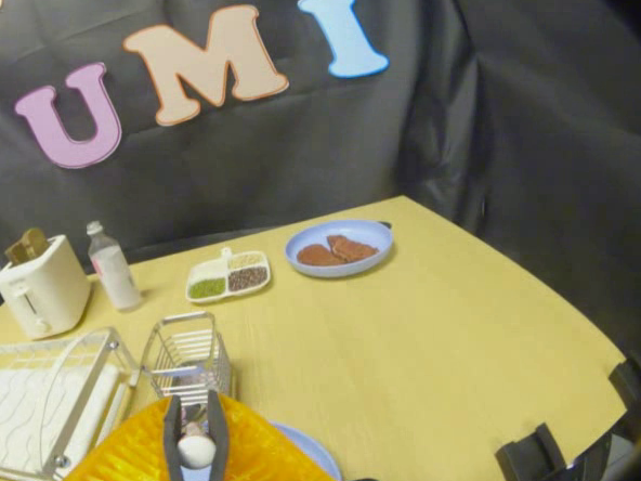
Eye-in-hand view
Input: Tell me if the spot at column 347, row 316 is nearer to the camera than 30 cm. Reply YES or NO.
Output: NO
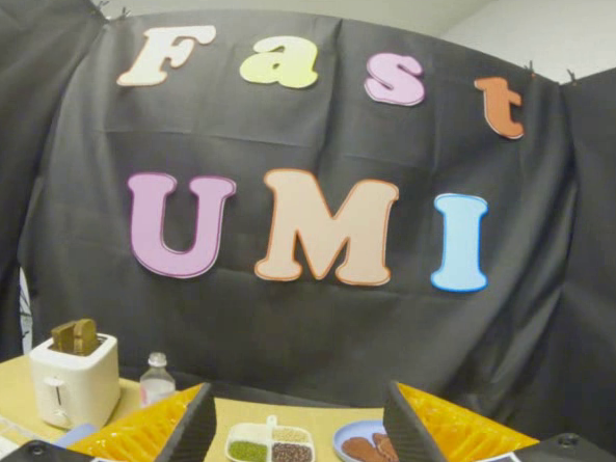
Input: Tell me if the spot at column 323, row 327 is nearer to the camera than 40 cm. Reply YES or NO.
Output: NO
